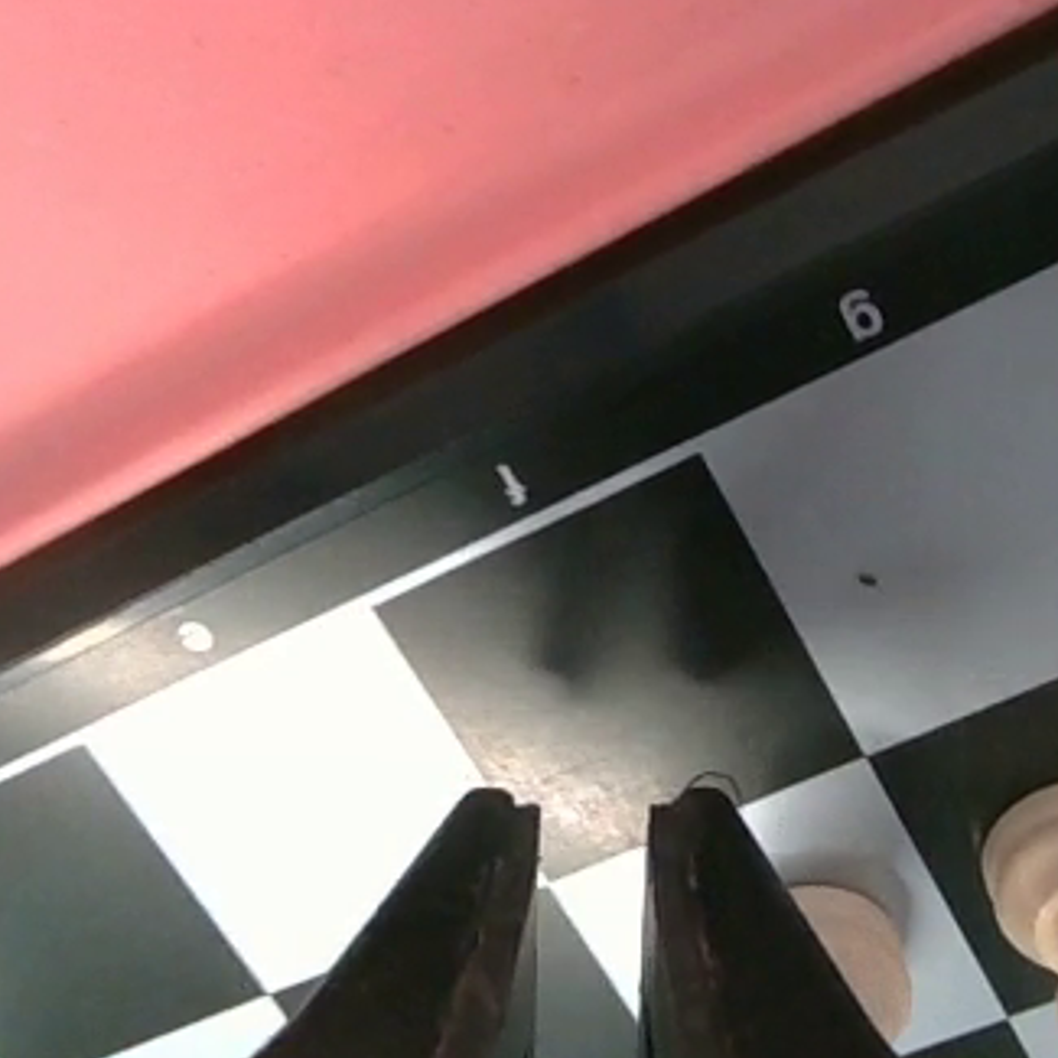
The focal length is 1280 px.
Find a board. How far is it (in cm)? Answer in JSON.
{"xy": [887, 555], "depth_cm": 10.4}
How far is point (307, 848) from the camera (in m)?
0.118
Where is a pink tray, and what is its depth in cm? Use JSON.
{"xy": [83, 34], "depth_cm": 10.9}
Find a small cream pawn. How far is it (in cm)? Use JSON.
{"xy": [851, 922], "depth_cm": 11.2}
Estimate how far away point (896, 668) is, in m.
0.107
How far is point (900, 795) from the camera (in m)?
0.111
